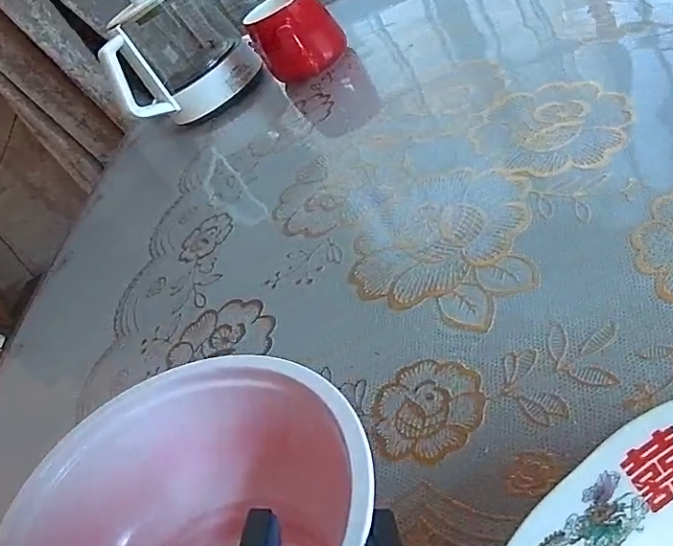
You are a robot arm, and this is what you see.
the tablecloth at 619,161 range from camera	12 inches
camera-nearest of the spot at pixel 576,393 and the spot at pixel 45,331	the spot at pixel 576,393
distance from camera to the spot at pixel 228,323	15 inches
more remote of the spot at pixel 427,232 and the spot at pixel 238,0	the spot at pixel 238,0
